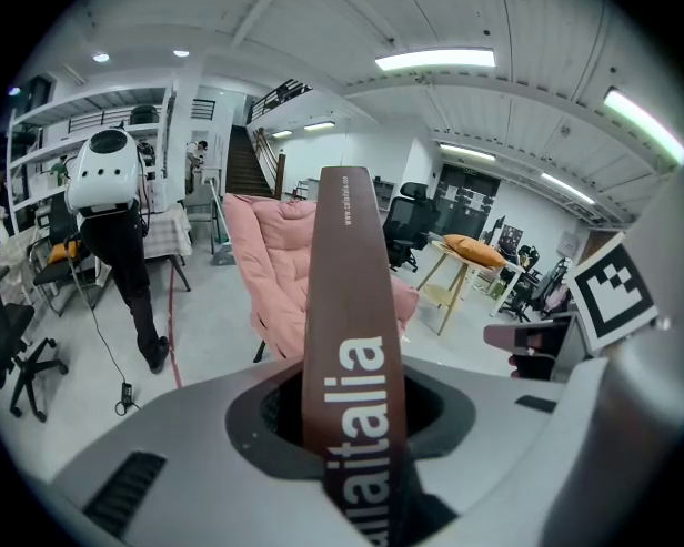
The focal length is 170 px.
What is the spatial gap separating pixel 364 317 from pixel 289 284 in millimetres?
653

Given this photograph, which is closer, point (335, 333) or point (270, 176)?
point (335, 333)

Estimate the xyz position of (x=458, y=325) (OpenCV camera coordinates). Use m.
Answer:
(1.238, 0.558, 1.541)

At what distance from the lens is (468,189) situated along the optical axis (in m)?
4.126

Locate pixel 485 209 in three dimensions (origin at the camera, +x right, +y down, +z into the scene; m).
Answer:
(4.313, -1.939, 3.943)

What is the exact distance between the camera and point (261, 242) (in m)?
0.580

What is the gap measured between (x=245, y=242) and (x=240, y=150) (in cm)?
608.8

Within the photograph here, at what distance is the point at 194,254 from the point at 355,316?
2399mm

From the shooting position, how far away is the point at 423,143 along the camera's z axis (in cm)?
312.1

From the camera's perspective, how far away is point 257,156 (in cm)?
461.0

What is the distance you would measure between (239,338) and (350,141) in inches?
186.47

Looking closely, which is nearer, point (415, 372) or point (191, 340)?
point (415, 372)

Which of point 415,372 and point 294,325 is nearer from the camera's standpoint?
point 415,372

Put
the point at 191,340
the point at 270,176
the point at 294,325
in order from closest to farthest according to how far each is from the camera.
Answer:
the point at 294,325 → the point at 191,340 → the point at 270,176

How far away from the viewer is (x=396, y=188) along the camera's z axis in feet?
10.865

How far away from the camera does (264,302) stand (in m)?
0.436

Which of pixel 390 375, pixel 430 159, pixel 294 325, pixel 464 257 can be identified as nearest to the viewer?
pixel 390 375

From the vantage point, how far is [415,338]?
1289 mm

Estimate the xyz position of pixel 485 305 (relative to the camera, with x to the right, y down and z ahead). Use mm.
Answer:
(2172, 487, 2057)

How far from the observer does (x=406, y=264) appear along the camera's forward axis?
107.49 inches

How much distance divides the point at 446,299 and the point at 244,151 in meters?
6.572

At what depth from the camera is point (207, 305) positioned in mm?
1095

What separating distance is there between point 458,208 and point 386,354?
6.069 m
